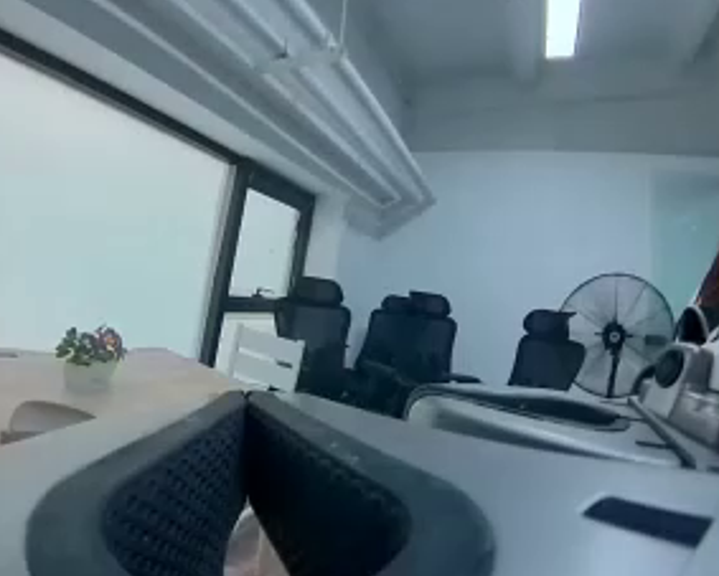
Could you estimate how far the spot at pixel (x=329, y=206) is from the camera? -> roughly 2.90 metres
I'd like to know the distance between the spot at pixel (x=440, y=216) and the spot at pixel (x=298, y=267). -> roughly 1.50 metres
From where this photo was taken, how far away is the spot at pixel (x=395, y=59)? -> roughly 3.36 metres
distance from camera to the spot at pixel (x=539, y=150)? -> roughly 3.38 metres
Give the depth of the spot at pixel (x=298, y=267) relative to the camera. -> roughly 2.89 metres
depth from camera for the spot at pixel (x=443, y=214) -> roughly 3.61 metres
